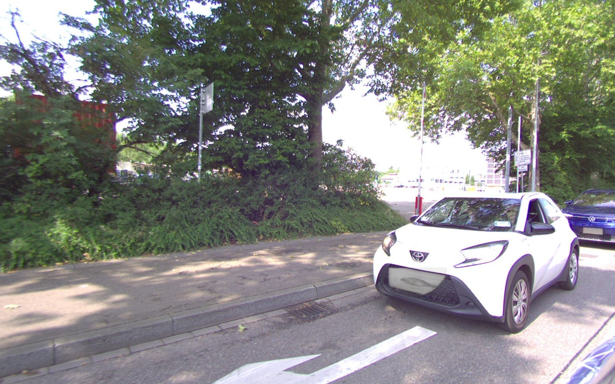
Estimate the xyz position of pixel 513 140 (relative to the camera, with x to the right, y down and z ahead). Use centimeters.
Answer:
(1502, -361, 2514)

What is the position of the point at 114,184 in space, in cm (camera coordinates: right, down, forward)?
(-415, -16, 750)

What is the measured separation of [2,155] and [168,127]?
10.2 feet

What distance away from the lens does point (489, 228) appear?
4.14m

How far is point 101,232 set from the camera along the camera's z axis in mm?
6130

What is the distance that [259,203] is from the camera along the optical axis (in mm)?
8934

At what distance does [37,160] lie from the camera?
5868 millimetres

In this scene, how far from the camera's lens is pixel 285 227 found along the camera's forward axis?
8699mm

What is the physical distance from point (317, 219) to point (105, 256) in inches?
196

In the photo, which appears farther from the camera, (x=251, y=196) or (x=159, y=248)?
(x=251, y=196)

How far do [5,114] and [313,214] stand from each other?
21.1ft

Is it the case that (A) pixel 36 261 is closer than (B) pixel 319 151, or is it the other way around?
(A) pixel 36 261

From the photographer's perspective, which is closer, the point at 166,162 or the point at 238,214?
the point at 166,162

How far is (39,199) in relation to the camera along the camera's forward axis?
6.06m

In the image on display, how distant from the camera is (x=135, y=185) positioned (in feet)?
23.0

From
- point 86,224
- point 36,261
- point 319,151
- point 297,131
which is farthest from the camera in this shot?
point 319,151

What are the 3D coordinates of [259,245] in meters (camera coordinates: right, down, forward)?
(-1.07, 1.14, 7.64)

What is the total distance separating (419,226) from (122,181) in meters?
5.53

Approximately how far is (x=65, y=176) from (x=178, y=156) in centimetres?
220

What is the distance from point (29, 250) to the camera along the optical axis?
5413 millimetres

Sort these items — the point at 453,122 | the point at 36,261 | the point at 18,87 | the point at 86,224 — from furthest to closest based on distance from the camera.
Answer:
the point at 453,122 → the point at 18,87 → the point at 86,224 → the point at 36,261

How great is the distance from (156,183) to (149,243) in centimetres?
135

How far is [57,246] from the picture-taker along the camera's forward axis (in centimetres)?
565
